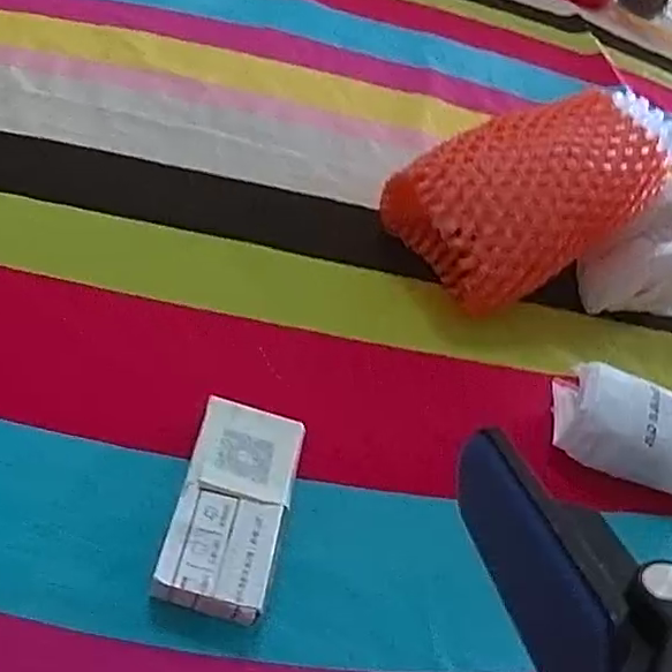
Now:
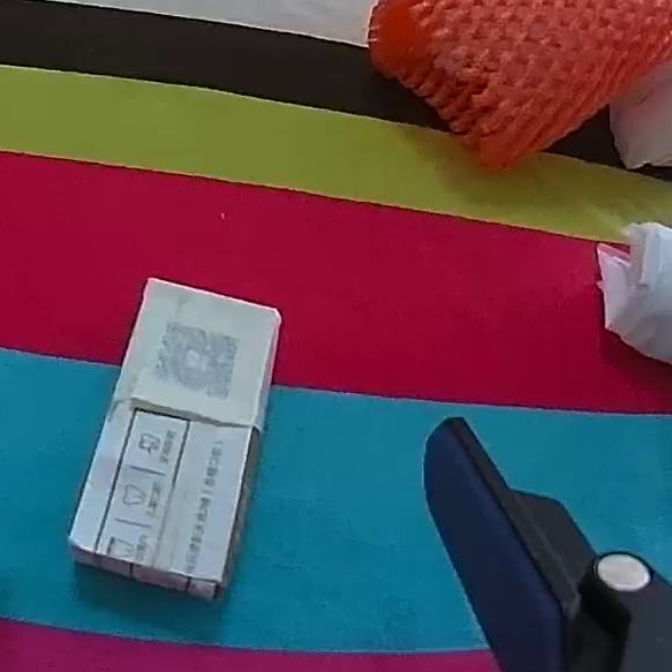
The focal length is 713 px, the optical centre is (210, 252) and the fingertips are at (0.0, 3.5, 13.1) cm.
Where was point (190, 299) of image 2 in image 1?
[240, 412]
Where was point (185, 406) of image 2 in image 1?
[236, 488]
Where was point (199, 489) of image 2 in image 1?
[246, 546]
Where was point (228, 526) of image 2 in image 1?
[266, 572]
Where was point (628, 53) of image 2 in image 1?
[589, 223]
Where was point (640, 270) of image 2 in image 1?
[582, 399]
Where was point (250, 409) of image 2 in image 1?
[282, 493]
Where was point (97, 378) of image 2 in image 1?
[167, 466]
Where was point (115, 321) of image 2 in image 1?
[181, 425]
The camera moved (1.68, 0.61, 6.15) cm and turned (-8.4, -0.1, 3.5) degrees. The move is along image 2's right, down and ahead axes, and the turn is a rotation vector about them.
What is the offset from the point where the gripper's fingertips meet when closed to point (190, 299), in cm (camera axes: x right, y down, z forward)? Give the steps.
Same point in image 1: (240, 412)
Lens distortion: small
Corrected for the turn = (240, 412) rotated by (8.4, 0.1, -3.5) degrees = (247, 303)
Parallax in x = 247 - 190 = 57 px
Pixels from centre = 247 - 210 = 37 px
Depth = (focal length × move right - pixels from centre × move ahead) / parallax = (713 × 1.68 - 37 × 6.15) / 57 = (1197.84 - 227.55) / 57 = 970.29 / 57 = 17.0 cm
Right of the camera = (x - centre x) × depth / focal length = (190 - 210) × 17.0 / 713 = -0.5 cm
Down from the camera = (y - centre y) × depth / focal length = (299 - 252) × 17.0 / 713 = 1.1 cm
From the fingertips = (right, down, depth) - fingertips = (-0.5, 1.1, 17.0) - (0.0, 3.5, 13.1) = (-0.5, -2.4, 3.9) cm
Would closing now pinch that exact spot? no
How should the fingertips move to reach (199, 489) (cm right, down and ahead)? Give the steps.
Same point in image 1: (246, 546)
Lens distortion: too large to triangulate
Estimated depth ≈ 13.5 cm
Right of the camera ≈ -0.2 cm
Down from the camera ≈ 4.7 cm
From the fingertips = (right, down, depth) - fingertips = (-0.2, 4.7, 13.5) - (0.0, 3.5, 13.1) = (-0.2, 1.2, 0.4) cm
Would closing now pinch that exact spot? maybe
